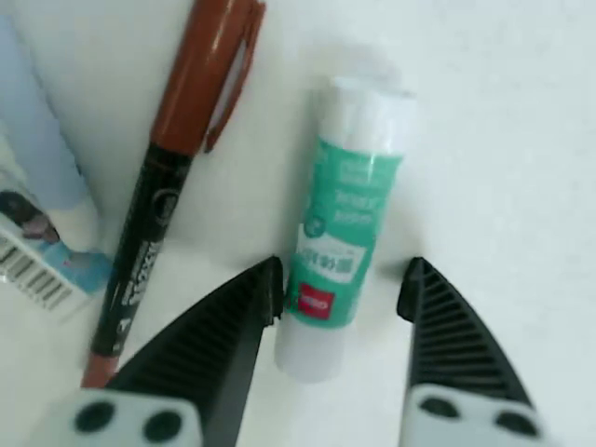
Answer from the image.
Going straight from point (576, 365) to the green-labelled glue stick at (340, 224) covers 5 in.
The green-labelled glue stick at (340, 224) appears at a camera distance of 5 in.
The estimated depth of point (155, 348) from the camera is 4 in.
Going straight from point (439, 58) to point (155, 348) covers 4 in.
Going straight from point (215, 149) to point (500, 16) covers 3 in.
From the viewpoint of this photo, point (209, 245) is 6 in away.
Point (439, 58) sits 5 in from the camera.
